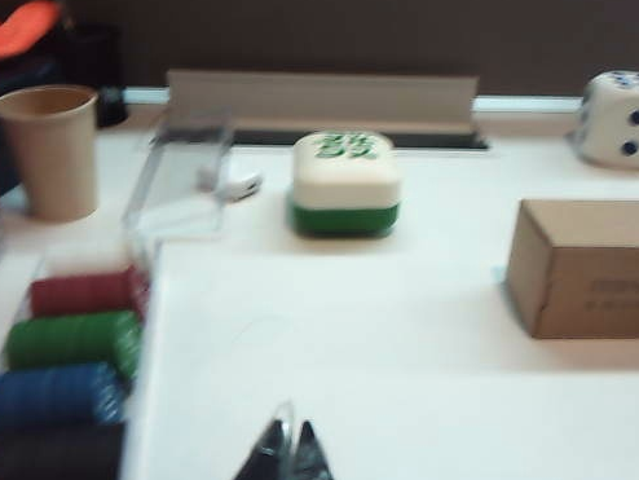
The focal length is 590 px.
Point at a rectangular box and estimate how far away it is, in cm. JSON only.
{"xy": [598, 269], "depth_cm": 35.4}
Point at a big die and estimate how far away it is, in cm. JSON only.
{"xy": [629, 114], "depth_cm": 59.4}
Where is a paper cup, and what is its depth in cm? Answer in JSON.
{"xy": [48, 120], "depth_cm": 44.3}
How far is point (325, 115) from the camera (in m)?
0.72
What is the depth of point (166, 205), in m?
0.52
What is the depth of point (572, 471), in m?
0.29
